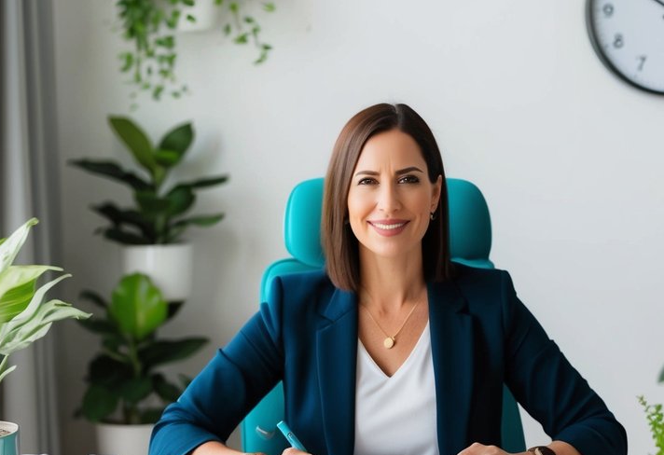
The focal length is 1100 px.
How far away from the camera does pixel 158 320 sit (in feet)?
10.6

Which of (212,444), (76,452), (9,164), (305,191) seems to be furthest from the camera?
(76,452)

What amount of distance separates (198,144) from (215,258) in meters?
0.36

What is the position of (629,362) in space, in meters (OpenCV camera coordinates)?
(0.95, 0.43, 3.46)

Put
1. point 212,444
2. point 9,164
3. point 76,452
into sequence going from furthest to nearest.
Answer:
1. point 76,452
2. point 9,164
3. point 212,444

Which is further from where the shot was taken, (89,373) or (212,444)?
(89,373)

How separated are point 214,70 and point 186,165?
0.31m

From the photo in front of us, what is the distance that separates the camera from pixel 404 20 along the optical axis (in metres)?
3.43

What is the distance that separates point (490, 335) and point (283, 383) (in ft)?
1.20

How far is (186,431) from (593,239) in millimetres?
2046

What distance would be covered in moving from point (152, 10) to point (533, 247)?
138cm

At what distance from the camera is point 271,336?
1874mm

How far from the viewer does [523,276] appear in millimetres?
3458

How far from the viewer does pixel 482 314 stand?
1885 mm

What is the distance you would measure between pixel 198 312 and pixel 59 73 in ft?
2.83

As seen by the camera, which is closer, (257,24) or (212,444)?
(212,444)

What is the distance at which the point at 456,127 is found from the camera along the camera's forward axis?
11.3ft

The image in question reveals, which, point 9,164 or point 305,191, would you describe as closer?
point 305,191

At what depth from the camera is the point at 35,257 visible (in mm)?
3161

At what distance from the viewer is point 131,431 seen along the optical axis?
10.7 feet

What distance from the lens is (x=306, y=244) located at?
6.90 feet

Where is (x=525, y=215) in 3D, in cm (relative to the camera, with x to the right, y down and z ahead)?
(61, -4, 345)

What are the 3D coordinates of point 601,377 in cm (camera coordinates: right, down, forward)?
(86, 48, 347)
